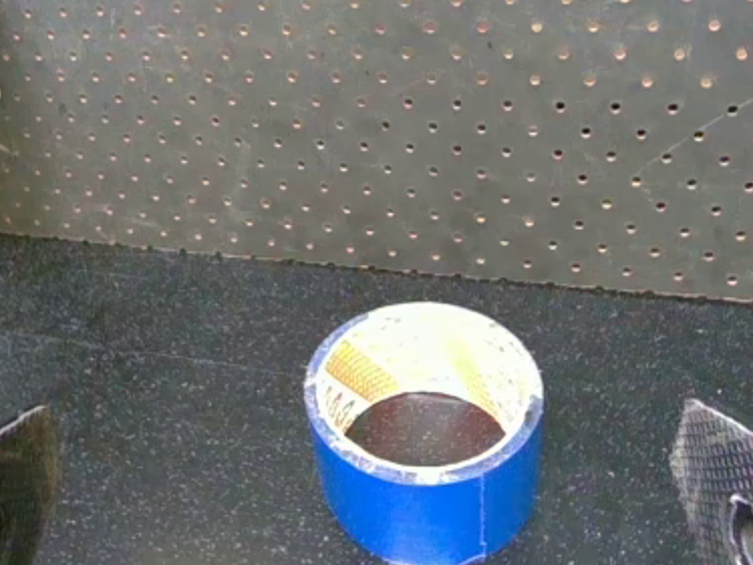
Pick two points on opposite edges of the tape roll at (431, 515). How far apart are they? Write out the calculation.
True span ≈ 8.0 cm
Edges: (315, 434), (540, 434)
Apparent span = 540 − 315 = 225 px
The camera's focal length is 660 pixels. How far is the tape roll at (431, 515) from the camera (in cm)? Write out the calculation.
Depth = focal length × true span ÷ apparent span = 660 × 8.0 ÷ 225 = 23.5 cm
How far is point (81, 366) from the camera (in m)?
0.349
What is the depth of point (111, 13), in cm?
38.0
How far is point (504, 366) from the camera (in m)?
0.272
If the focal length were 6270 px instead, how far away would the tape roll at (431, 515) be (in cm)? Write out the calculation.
Depth = focal length × true span ÷ apparent span = 6270 × 8.0 ÷ 225 = 222.9 cm
